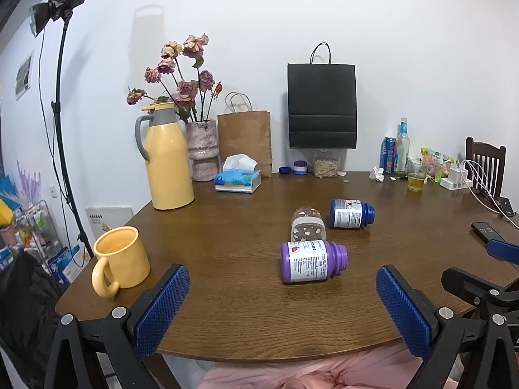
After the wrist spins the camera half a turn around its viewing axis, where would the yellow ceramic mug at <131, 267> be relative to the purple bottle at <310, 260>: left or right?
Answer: right
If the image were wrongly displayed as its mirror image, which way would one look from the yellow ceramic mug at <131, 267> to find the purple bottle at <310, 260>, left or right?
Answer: left
